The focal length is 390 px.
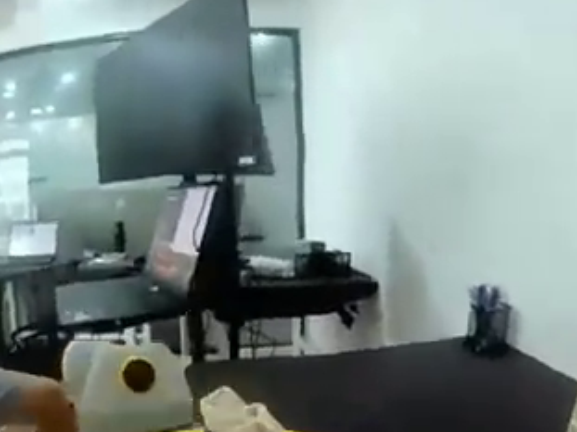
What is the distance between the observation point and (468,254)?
3.085 feet

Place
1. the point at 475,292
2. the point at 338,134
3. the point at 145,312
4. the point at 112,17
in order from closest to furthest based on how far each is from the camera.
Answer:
the point at 145,312
the point at 475,292
the point at 338,134
the point at 112,17

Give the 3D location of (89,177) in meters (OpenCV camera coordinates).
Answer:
(-1.363, -0.294, 2.473)

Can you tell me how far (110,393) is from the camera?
0.208 metres

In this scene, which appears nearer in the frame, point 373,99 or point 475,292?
point 475,292

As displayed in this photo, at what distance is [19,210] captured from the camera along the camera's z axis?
2390mm

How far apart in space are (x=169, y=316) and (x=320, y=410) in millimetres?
337

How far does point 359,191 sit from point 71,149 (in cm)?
201.1

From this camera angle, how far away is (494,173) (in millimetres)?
835

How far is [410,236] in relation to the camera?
1.262 m

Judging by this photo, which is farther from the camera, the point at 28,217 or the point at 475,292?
the point at 28,217

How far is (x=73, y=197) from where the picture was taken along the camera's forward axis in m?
2.452

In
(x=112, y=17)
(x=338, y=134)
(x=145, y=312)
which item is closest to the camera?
(x=145, y=312)

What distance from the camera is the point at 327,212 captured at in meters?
2.194

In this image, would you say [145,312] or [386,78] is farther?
[386,78]

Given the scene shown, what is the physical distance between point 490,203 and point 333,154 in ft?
4.166

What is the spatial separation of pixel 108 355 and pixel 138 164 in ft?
2.391

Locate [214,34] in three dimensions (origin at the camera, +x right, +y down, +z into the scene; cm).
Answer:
(-12.9, -33.9, 66.4)

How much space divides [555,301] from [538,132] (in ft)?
1.099

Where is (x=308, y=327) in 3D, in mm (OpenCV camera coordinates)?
(143, 736, 2540)

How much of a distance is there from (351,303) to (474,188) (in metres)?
0.751

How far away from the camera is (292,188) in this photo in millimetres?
2707

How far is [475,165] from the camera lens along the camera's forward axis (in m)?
0.905
